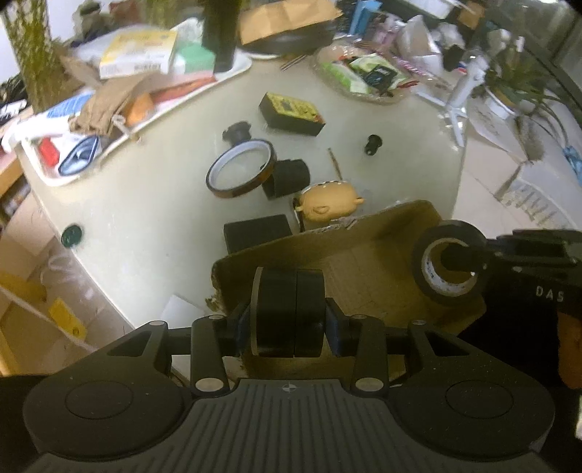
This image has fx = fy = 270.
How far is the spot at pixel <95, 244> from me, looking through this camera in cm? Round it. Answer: 25 cm
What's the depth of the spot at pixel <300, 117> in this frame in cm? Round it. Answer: 34 cm
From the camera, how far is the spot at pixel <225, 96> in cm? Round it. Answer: 40 cm
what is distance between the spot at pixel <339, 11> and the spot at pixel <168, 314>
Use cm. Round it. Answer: 56 cm
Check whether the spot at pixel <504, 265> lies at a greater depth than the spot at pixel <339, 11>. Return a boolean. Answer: False
